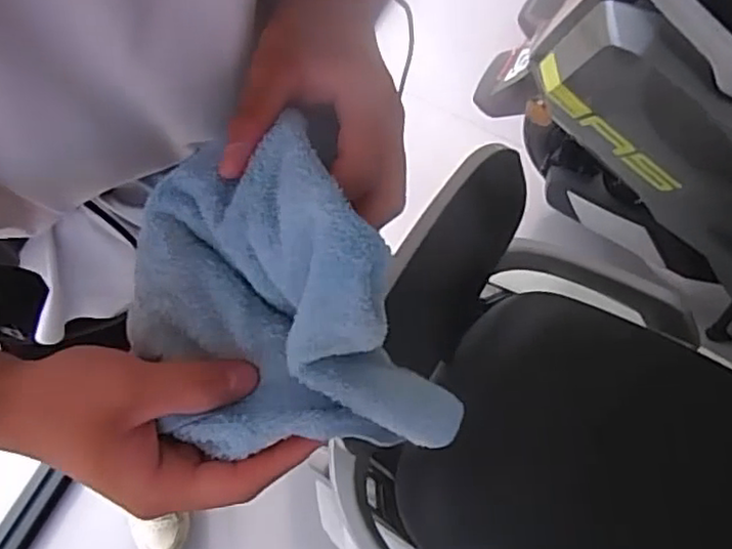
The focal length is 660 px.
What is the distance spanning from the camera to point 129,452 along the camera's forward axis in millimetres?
268

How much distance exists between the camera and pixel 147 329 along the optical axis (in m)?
0.29

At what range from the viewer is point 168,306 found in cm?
28.7

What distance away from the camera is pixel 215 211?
0.925ft

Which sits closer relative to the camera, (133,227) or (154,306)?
(154,306)

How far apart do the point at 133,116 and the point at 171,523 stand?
39.87 inches

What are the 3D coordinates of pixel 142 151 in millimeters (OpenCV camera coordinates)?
(-128, -71, 376)

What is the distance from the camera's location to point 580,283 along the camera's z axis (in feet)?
2.15

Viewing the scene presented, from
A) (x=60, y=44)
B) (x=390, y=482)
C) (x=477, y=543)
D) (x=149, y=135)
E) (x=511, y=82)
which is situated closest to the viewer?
(x=60, y=44)

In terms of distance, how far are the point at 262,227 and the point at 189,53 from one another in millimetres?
101

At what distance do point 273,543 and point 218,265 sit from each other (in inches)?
41.74

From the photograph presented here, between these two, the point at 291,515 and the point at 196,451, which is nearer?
the point at 196,451

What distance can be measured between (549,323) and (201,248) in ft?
1.35

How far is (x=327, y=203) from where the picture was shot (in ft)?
0.80

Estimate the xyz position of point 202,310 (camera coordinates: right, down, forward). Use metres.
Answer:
(-0.072, 0.016, 0.288)

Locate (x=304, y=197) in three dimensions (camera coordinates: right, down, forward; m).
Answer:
(-0.023, -0.029, 0.251)

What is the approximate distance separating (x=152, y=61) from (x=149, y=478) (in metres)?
0.18

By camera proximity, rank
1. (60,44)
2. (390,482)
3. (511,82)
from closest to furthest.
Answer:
(60,44) < (390,482) < (511,82)

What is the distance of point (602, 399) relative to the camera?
1.999 ft

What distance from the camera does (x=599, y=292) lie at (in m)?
0.65

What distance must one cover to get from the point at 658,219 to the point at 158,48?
950 millimetres

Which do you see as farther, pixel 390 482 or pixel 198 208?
pixel 390 482

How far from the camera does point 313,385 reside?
0.900ft
